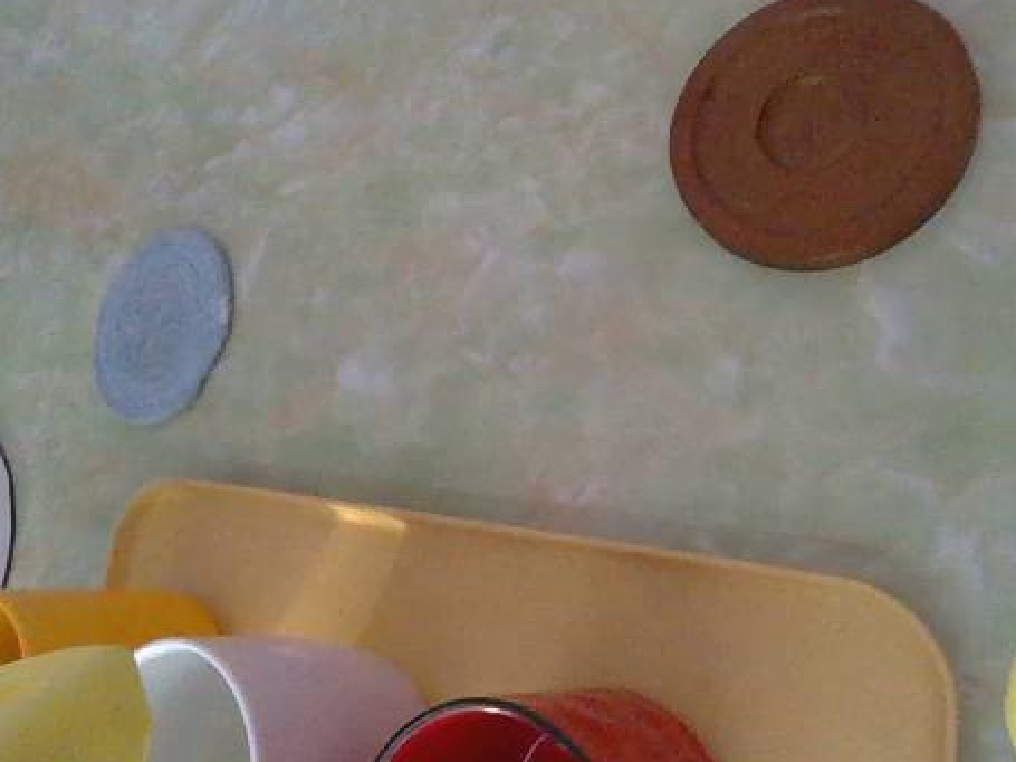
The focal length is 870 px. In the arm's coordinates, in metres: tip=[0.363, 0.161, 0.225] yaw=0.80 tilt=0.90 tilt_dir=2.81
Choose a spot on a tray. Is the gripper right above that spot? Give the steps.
Tray: pixel (809, 680)
Going straight down, the gripper lands at: (896, 655)
Gap right in the image ≈ -0.028 m
Gap up in the image ≈ -0.007 m
Image right, in the arm's axes = (cos(yaw), sin(yaw)) = (cos(0.80), sin(0.80)) = (0.697, 0.717)
Image up, in the arm's axes = (-sin(yaw), cos(yaw)) = (-0.717, 0.697)
Move = gap right × image right + gap up × image up = -0.028 × (0.697, 0.717) + (-0.007) × (-0.717, 0.697) = (-0.014, -0.025) m
New position = tip + move = (0.363, 0.161) + (-0.014, -0.025) = (0.349, 0.136) m
Distance to move = √((-0.014)² + (-0.025)²) = 0.029 m
Lined up (within 0.02 m)? 0.029 ≥ 0.02, so no
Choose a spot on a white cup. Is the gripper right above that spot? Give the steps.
White cup: pixel (273, 727)
Going straight down, the gripper lands at: (896, 655)
Gap right in the image ≈ -0.159 m
Gap up in the image ≈ -0.016 m
Image right, in the arm's axes = (cos(yaw), sin(yaw)) = (cos(0.80), sin(0.80)) = (0.697, 0.717)
Image up, in the arm's axes = (-sin(yaw), cos(yaw)) = (-0.717, 0.697)
Move = gap right × image right + gap up × image up = -0.159 × (0.697, 0.717) + (-0.016) × (-0.717, 0.697) = (-0.099, -0.125) m
New position = tip + move = (0.363, 0.161) + (-0.099, -0.125) = (0.264, 0.036) m
Distance to move = √((-0.099)² + (-0.125)²) = 0.159 m
Lined up (within 0.02 m)? 0.159 ≥ 0.02, so no
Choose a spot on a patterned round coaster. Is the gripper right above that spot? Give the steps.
Patterned round coaster: pixel (164, 322)
Going straight down, the gripper lands at: (896, 655)
Gap right in the image ≈ -0.352 m
Gap up in the image ≈ 0.174 m
Image right, in the arm's axes = (cos(yaw), sin(yaw)) = (cos(0.80), sin(0.80)) = (0.697, 0.717)
Image up, in the arm's axes = (-sin(yaw), cos(yaw)) = (-0.717, 0.697)
Move = gap right × image right + gap up × image up = -0.352 × (0.697, 0.717) + 0.174 × (-0.717, 0.697) = (-0.370, -0.131) m
New position = tip + move = (0.363, 0.161) + (-0.370, -0.131) = (-0.007, 0.030) m
Distance to move = √((-0.370)² + (-0.131)²) = 0.393 m
Lined up (within 0.02 m)? 0.393 ≥ 0.02, so no
